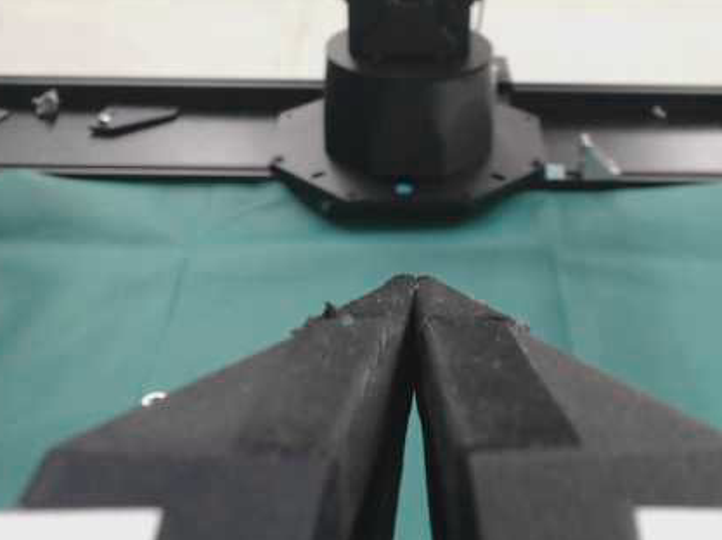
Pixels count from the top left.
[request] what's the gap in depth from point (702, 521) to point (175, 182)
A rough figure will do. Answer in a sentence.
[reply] From the camera, point (175, 182) is more distant than point (702, 521) by 65cm.
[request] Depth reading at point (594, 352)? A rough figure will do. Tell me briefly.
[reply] In this image, the depth of point (594, 352) is roughly 57cm.
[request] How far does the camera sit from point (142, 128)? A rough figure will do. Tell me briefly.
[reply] The camera depth at point (142, 128) is 77cm.
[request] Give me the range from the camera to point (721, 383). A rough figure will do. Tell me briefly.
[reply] The photo places point (721, 383) at a depth of 55cm.
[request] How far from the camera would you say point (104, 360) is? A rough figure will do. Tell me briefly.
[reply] The estimated depth of point (104, 360) from the camera is 55cm.
